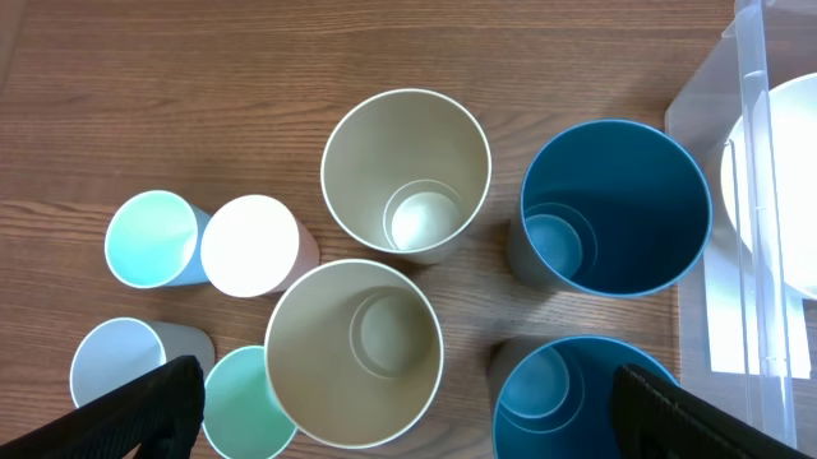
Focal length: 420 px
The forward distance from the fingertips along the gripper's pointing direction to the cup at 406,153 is 0.230 m.
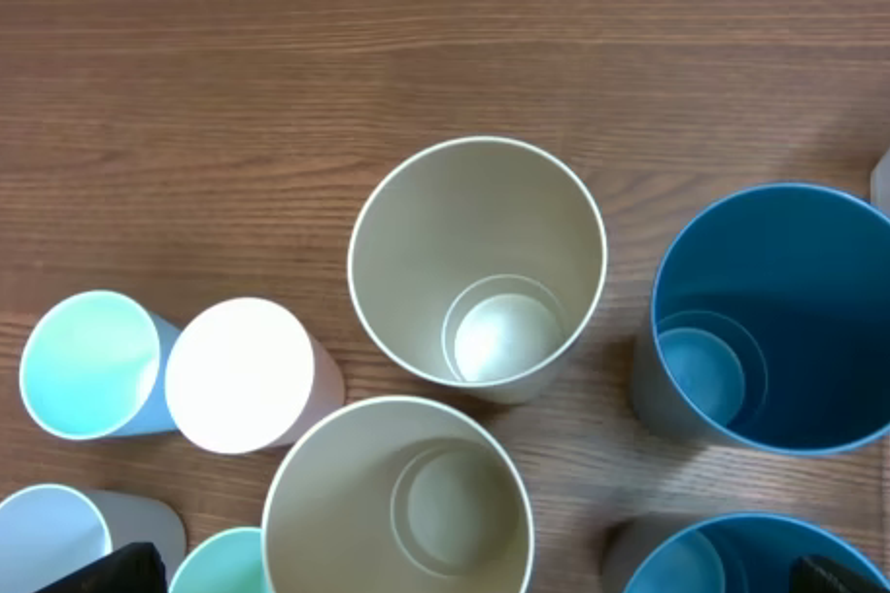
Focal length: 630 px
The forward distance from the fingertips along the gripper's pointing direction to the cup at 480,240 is 0.232 m.
